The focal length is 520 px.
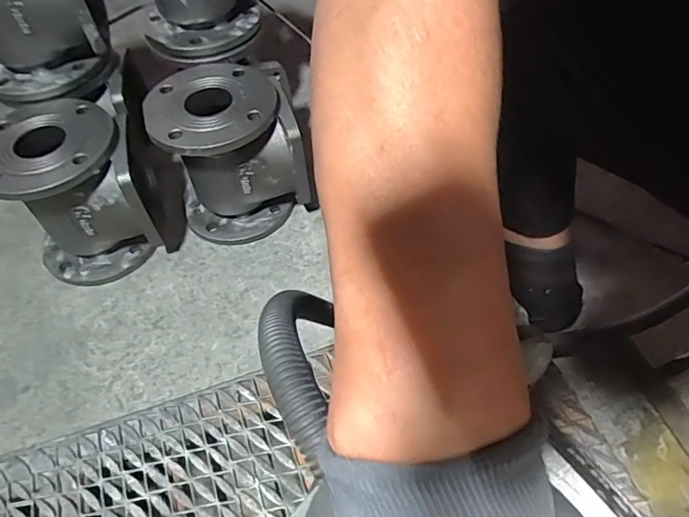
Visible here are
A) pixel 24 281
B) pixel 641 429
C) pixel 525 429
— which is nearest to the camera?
pixel 525 429

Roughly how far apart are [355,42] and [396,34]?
17 mm

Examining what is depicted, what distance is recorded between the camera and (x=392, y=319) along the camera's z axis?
0.555 ft

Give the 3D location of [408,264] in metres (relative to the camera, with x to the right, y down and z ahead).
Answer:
(0.021, 0.002, 0.172)

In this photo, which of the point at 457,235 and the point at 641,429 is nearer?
the point at 457,235

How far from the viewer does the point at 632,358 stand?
2.005 ft

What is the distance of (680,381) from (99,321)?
749 mm

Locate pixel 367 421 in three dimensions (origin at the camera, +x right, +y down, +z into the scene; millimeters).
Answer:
(7, 51, 163)

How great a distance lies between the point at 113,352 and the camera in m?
0.685

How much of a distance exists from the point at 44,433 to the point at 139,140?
40.0cm

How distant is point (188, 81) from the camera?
68.6 centimetres

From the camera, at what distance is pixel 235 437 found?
42.8cm

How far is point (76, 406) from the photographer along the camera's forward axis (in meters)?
0.646

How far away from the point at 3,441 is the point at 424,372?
66.2 cm

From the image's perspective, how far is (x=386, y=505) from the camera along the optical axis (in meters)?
0.159

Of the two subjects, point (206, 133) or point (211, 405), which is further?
point (206, 133)

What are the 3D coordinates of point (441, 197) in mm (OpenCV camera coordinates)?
(33, -21, 177)

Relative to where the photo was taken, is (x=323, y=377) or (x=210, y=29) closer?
(x=323, y=377)

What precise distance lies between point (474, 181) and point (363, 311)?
60mm

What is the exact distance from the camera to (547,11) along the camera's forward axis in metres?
0.312

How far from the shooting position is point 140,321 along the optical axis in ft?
2.332

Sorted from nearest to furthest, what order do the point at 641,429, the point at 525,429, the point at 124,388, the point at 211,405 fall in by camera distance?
the point at 525,429 → the point at 211,405 → the point at 641,429 → the point at 124,388

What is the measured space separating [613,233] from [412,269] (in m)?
0.703
